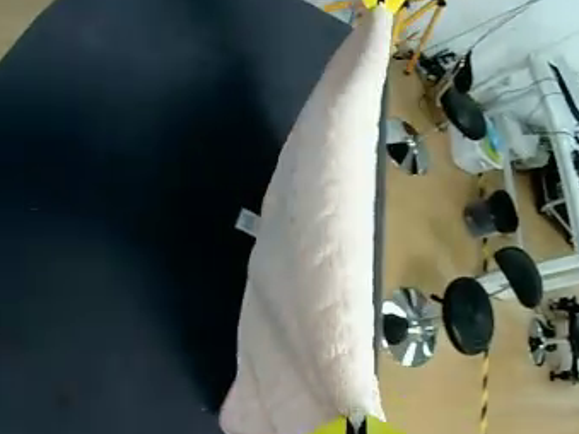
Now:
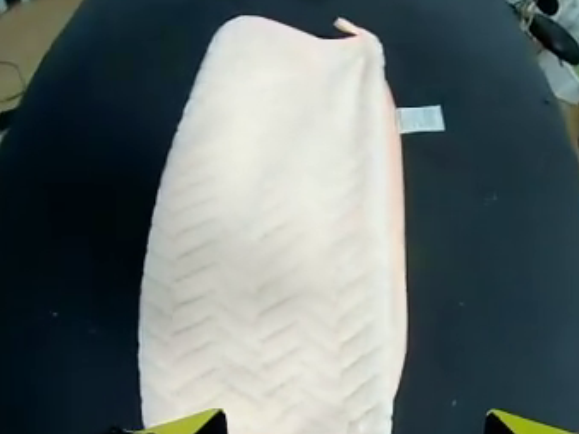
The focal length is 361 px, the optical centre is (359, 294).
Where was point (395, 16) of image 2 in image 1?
[260, 97]
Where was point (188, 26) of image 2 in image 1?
[99, 83]
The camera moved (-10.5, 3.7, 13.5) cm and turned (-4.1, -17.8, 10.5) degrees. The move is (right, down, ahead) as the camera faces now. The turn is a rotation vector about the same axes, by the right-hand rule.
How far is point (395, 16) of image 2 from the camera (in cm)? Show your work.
Match in image 1: (260, 97)
Lens distortion: too large to triangulate
Depth by eye ≈ 36.3 cm
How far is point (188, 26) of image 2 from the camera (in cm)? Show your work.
Match in image 1: (99, 83)
Lens distortion: too large to triangulate
Depth by eye ≈ 28.1 cm
